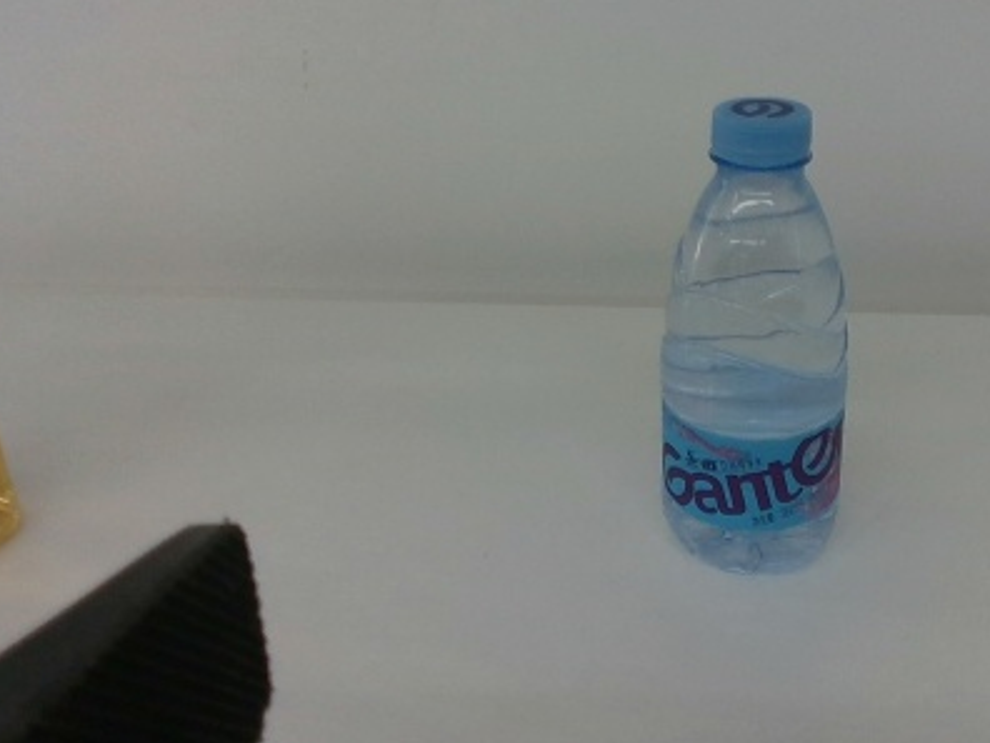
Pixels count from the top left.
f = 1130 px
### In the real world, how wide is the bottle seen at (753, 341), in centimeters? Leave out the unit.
6

